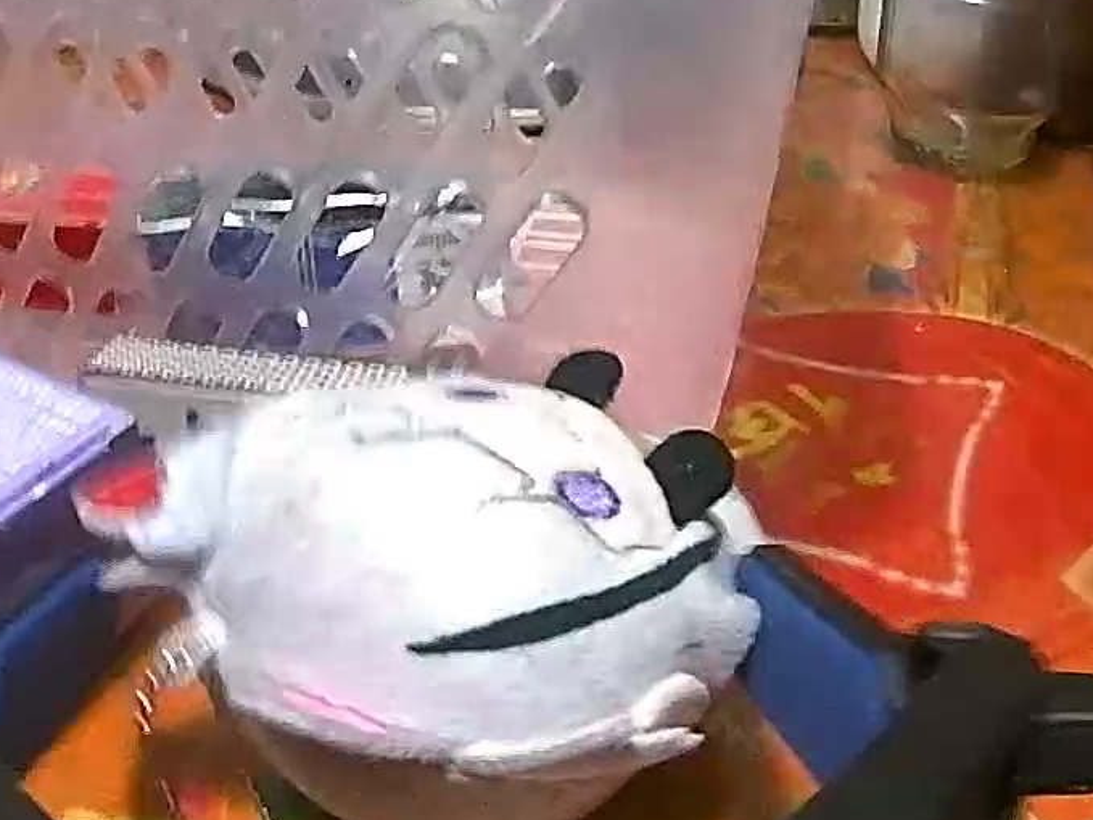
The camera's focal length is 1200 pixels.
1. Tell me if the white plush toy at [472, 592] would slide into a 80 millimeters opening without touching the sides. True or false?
true
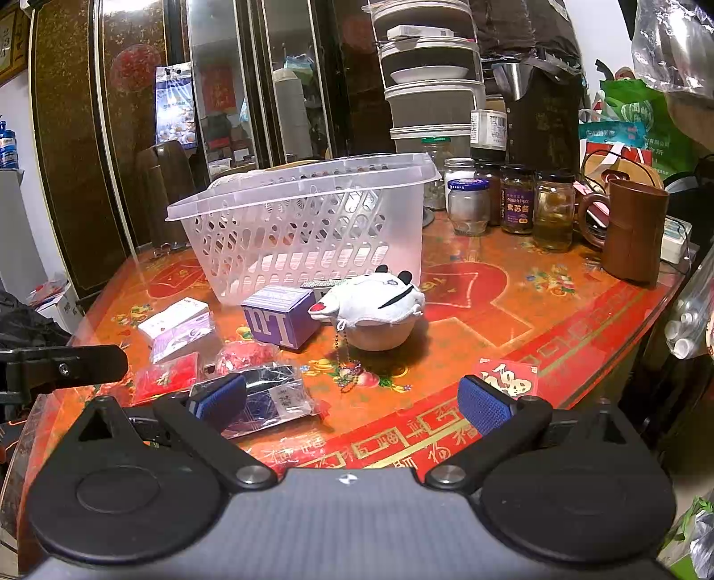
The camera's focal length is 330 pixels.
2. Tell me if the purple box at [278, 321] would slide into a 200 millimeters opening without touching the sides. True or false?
true
